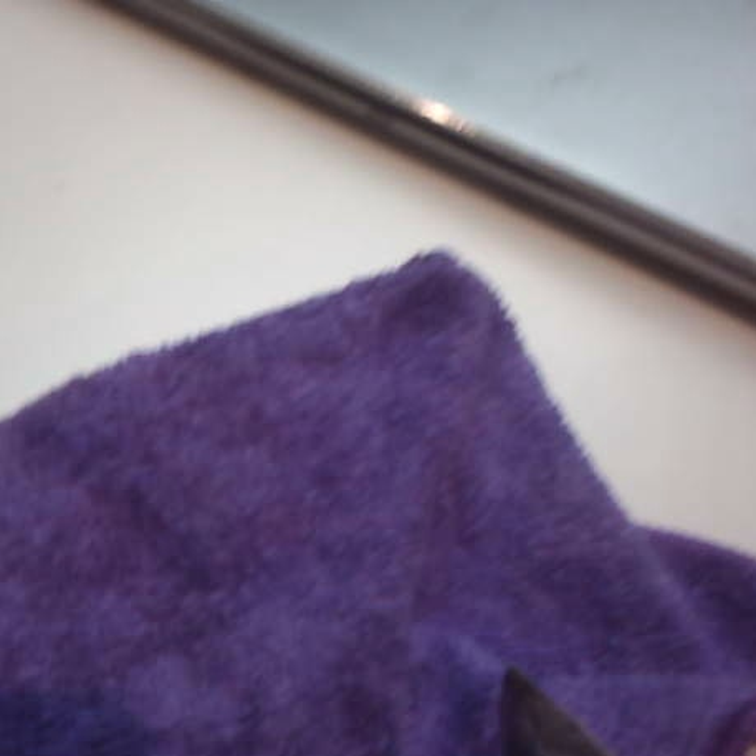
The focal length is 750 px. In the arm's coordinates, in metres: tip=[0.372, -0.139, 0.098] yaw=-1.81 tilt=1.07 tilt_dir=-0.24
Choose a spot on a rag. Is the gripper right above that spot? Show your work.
Rag: at (232, 530)
Spot straight below the gripper: (213, 732)
Error right in the picture ≈ 0.001 m
Error up in the picture ≈ 0.033 m
Picture right, in the arm's axes = (cos(yaw), sin(yaw)) = (cos(-1.81), sin(-1.81)) = (-0.237, -0.972)
Picture up, in the arm's axes = (-sin(yaw), cos(yaw)) = (0.972, -0.237)
Move = error right × picture right + error up × picture up = 0.001 × (-0.237, -0.972) + 0.033 × (0.972, -0.237) = (0.032, -0.009) m
New position = tip + move = (0.372, -0.139) + (0.032, -0.009) = (0.404, -0.148) m
Length of the move = √(0.032² + (-0.009)²) = 0.033 m
Lined up (within 0.02 m)? 0.033 ≥ 0.02, so no
